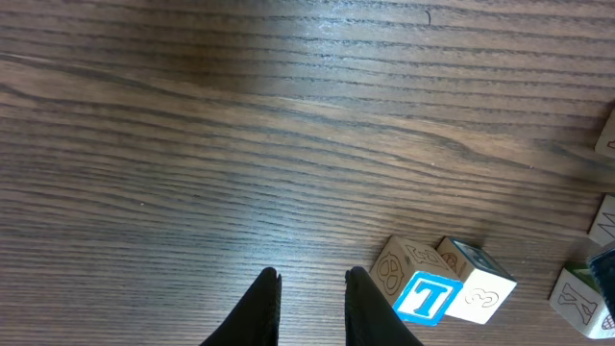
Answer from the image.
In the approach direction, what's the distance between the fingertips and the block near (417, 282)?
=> About 1.5 inches
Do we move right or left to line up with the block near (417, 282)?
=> Right
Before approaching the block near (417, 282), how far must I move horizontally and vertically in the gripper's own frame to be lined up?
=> Right by 2.1 inches; down by 1.5 inches
